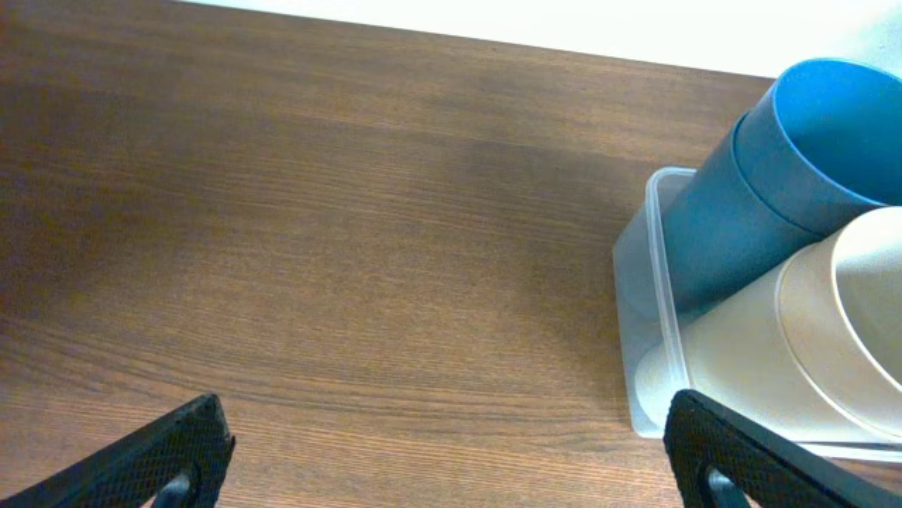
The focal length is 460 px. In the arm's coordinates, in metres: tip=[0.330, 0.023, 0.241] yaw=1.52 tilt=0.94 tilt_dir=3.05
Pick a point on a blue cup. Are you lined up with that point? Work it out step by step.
Blue cup: at (819, 136)
Going straight down, the gripper lands at: (426, 471)
Offset right in the image ~ 0.214 m
Offset up in the image ~ 0.166 m
Image right, in the arm's axes = (cos(yaw), sin(yaw)) = (cos(1.52), sin(1.52)) = (0.051, 0.999)
Image up, in the arm's axes = (-sin(yaw), cos(yaw)) = (-0.999, 0.051)
Move = offset right * image right + offset up * image up = 0.214 * (0.051, 0.999) + 0.166 * (-0.999, 0.051) = (-0.155, 0.222) m
Target = tip + move = (0.330, 0.023) + (-0.155, 0.222) = (0.175, 0.245) m
Distance to move = sqrt((-0.155)**2 + 0.222**2) = 0.271 m
Lined up (within 0.02 m)? 0.271 >= 0.02, so no
